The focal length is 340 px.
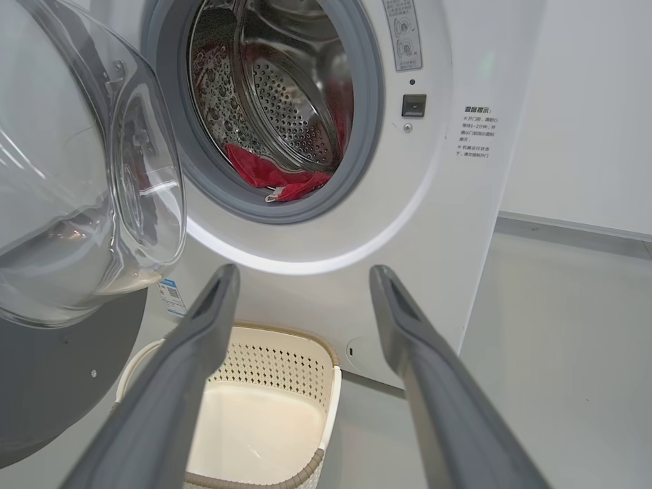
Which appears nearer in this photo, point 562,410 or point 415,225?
point 415,225

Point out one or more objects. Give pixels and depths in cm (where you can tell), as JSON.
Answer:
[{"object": "basket", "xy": [264, 421], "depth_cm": 50.6}, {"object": "clothes", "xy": [270, 176], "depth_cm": 57.3}, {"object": "window", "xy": [5, 170]}]

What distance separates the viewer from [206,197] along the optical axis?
493mm

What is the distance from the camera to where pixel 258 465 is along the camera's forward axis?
0.446 metres

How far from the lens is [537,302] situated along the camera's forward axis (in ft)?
2.442

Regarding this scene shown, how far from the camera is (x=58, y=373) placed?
229mm

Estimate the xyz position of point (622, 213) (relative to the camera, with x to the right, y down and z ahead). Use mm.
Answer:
(669, -69, 809)

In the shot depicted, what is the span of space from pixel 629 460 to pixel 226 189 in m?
0.686

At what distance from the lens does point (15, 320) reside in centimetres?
19.8

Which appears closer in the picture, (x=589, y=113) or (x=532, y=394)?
(x=532, y=394)

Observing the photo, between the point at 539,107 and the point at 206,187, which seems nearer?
the point at 206,187

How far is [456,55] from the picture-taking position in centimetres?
29.8

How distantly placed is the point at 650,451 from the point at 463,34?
23.82 inches

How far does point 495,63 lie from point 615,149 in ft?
2.154

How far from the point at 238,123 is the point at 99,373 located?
23.44 inches

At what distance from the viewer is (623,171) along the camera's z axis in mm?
765

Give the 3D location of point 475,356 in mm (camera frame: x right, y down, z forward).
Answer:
(272, 205, 626)

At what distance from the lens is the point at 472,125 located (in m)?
0.317
